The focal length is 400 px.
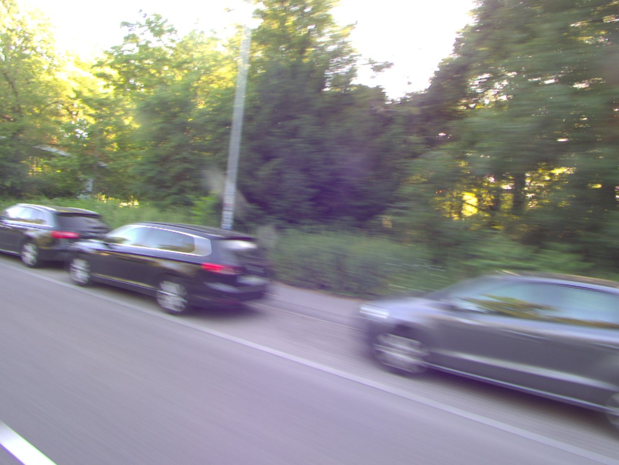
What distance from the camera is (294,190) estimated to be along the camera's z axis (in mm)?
11819

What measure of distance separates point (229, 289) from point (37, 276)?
514cm

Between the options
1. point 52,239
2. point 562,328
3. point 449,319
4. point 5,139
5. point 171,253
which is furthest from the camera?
point 5,139

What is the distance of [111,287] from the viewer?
8.49 meters

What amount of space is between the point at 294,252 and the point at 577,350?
7463mm

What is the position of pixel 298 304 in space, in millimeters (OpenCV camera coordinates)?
(-242, 1498, 8600)

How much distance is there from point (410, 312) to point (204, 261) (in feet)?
11.2

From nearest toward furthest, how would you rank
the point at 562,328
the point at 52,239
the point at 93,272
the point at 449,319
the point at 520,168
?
the point at 562,328 < the point at 449,319 < the point at 93,272 < the point at 52,239 < the point at 520,168

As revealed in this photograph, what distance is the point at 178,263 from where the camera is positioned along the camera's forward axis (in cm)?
666

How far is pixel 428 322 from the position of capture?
475 cm

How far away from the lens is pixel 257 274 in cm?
695

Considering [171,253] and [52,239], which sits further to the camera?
[52,239]

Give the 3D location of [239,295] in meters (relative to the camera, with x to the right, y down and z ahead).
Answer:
(-1.14, 0.99, 6.50)

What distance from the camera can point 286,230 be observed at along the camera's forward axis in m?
11.9

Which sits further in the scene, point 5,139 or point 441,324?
point 5,139

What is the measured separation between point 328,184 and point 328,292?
499 centimetres

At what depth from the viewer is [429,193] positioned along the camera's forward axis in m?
11.0

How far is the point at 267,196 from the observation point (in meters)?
12.8

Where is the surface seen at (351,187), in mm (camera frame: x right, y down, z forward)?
(1400, -1436, 13419)

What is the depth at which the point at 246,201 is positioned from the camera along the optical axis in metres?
14.1

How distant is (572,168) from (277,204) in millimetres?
7743

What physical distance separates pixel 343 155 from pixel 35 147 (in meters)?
25.2
